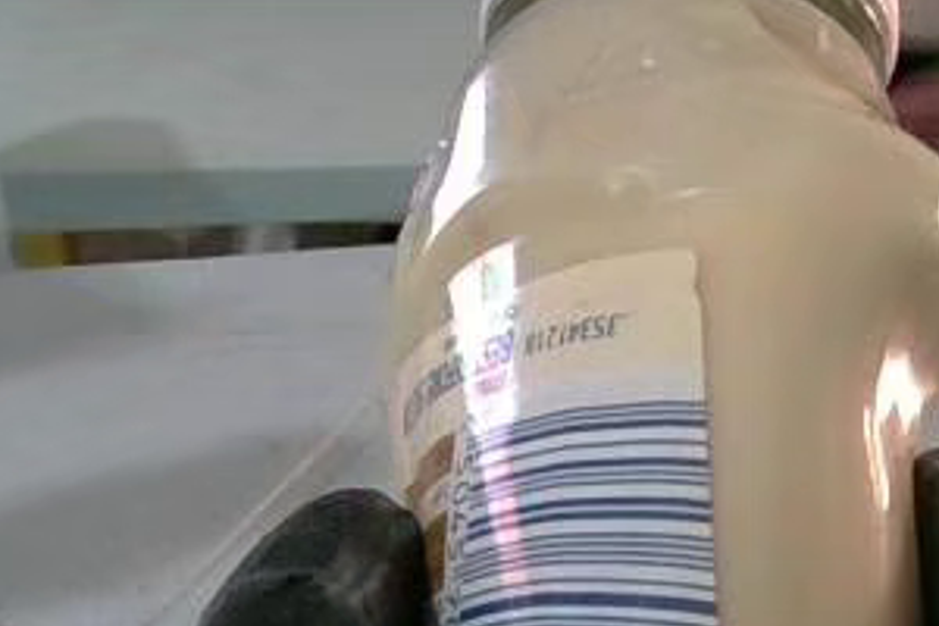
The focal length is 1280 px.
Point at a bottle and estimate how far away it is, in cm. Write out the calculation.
Pixel: (693, 283)
Opposite edges: (409, 489), (909, 498)
Span in pixels = √((909 − 409)² + (498 − 489)²) = 500 px
Actual span ≈ 3.3 cm
Distance = focal length × actual span ÷ span in pixels = 1280 × 3.3 ÷ 500 = 8.4 cm
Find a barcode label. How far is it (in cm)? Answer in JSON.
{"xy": [580, 608], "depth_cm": 7.4}
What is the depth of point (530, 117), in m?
0.10
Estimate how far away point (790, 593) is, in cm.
7.2
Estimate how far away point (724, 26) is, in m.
0.10
